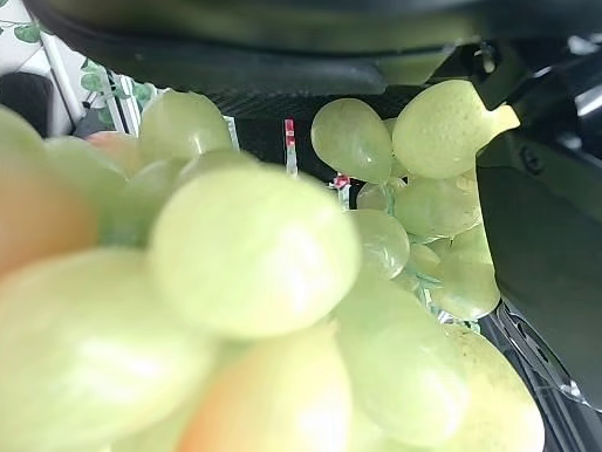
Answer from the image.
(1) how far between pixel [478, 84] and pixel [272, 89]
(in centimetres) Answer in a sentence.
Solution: They're about 3.7cm apart.
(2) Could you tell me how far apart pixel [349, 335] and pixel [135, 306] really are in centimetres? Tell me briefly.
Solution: Roughly 3.8cm.
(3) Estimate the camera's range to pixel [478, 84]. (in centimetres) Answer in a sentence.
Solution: The depth is 6.2cm.
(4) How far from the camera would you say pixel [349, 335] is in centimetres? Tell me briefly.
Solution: Approximately 6.7cm.
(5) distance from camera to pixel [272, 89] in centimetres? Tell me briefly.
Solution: 6.5cm or so.
